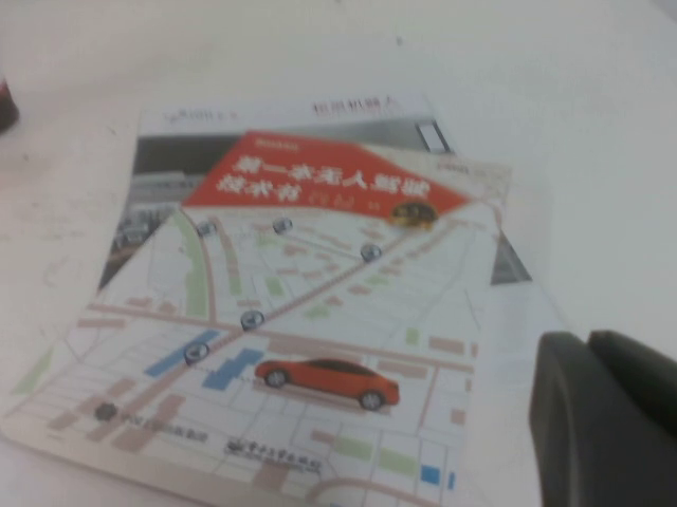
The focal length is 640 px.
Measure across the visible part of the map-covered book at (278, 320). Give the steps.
Physical size ≈ 18.6 cm
Edges: (102, 290), (477, 354)
Size in pixels = √((477 − 102)² + (354 − 290)²) = 380 px
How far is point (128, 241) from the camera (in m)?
0.36
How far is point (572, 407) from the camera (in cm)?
8.4
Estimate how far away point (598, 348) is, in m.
0.10
